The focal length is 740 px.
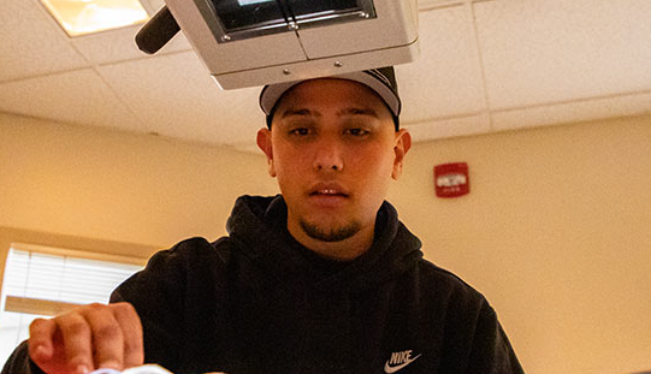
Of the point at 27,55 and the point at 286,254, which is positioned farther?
the point at 27,55

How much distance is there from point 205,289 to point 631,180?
7.08 ft

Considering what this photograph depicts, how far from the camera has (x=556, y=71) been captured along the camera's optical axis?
8.66 ft

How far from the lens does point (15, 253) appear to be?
9.23 ft

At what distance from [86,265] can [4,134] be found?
601mm

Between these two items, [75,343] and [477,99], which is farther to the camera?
[477,99]

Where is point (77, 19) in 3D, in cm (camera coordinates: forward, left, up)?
(238, 79, 53)

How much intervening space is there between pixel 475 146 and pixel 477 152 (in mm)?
29

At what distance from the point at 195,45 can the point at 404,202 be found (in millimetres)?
2115

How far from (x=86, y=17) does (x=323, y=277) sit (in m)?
1.51

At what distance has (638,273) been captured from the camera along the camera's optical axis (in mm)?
2730

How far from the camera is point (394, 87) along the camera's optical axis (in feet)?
4.35

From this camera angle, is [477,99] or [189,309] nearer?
[189,309]

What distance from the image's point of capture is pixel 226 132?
9.92 ft

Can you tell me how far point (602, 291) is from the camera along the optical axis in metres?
2.74

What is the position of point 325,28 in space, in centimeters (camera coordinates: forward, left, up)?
(94, 0, 20)

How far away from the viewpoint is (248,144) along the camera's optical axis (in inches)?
122

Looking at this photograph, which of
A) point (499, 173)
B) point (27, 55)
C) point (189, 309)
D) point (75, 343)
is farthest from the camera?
point (499, 173)

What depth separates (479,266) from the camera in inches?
114

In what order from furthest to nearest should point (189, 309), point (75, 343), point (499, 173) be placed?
point (499, 173) → point (189, 309) → point (75, 343)

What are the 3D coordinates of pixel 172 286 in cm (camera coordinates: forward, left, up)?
(120, 25, -16)

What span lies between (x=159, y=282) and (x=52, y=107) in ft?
6.25

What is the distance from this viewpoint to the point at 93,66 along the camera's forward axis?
260 centimetres
